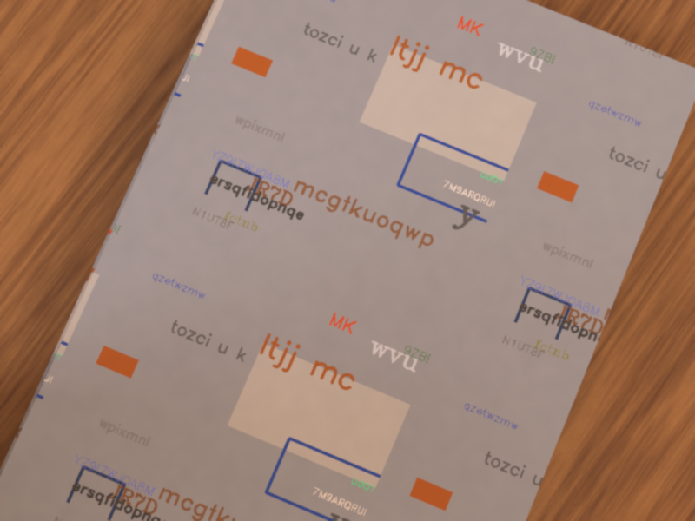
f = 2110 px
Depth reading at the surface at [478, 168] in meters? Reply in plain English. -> Seen from the camera, the surface at [478, 168] lies at a depth of 0.586 meters.
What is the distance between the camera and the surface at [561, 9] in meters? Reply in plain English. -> From the lens, the surface at [561, 9] is about 0.617 meters away.
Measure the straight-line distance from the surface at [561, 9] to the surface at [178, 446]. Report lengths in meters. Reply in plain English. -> From the surface at [561, 9] to the surface at [178, 446] it is 0.172 meters.
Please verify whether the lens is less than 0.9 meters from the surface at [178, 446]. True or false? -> true
